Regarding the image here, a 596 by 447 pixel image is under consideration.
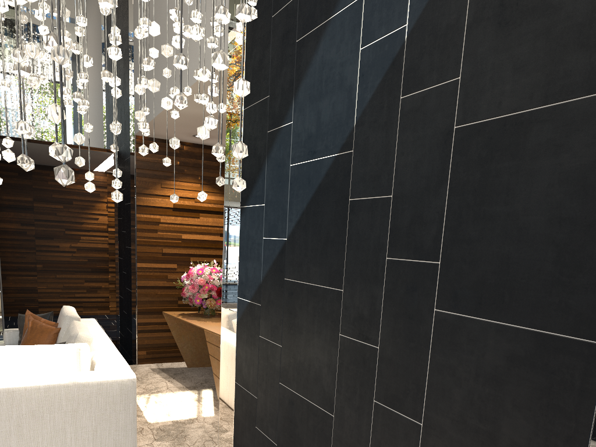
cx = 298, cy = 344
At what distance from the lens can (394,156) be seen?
1.78 metres

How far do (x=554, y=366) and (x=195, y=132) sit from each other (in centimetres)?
525

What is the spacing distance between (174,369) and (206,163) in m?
2.65

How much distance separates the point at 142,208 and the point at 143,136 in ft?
14.4

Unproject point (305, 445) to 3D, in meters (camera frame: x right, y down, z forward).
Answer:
(0.04, 0.50, 2.47)

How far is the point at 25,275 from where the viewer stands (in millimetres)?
9447

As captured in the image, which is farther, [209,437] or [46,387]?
[209,437]

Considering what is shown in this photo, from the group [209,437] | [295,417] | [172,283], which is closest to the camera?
[295,417]

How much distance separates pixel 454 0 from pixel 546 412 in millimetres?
1234

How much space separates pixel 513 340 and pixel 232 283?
218cm

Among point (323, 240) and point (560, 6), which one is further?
point (323, 240)

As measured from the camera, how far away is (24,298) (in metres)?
9.52

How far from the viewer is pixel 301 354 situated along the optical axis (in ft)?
8.10

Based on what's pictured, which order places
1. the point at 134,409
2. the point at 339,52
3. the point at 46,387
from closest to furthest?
the point at 339,52
the point at 46,387
the point at 134,409

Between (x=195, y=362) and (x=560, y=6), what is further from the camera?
(x=195, y=362)

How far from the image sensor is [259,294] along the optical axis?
2.89 m

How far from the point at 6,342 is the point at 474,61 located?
5.36 metres

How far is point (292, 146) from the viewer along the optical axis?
245 centimetres

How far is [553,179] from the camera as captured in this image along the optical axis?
1246 millimetres

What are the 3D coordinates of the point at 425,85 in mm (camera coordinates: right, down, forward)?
(412, -839, 1627)

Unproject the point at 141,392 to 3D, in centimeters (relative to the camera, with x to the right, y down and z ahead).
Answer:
(-167, 52, 535)

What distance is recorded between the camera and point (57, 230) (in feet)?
31.3

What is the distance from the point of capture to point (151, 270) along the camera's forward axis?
631 cm
